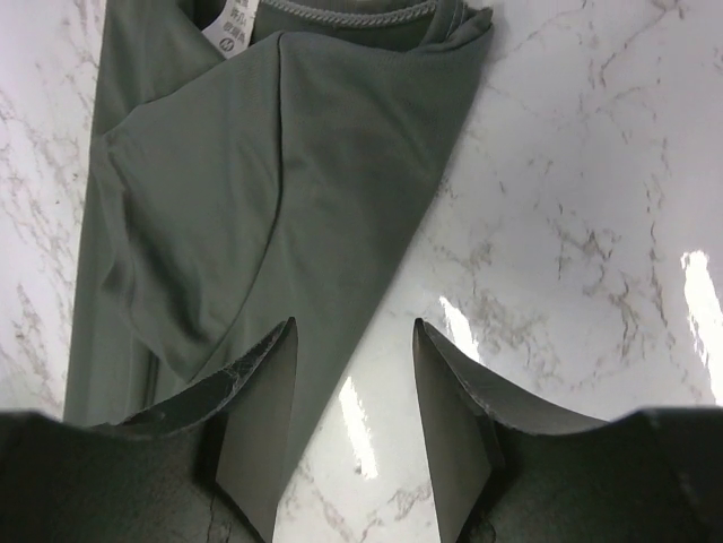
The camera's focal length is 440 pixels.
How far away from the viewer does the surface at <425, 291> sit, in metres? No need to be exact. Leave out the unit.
0.18
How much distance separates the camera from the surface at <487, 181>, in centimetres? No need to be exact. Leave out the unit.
16
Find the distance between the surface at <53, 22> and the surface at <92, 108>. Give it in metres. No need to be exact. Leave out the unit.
0.07
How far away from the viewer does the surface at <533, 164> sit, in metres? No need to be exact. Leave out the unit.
0.15
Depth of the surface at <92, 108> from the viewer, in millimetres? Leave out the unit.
288
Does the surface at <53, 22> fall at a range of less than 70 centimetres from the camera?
yes
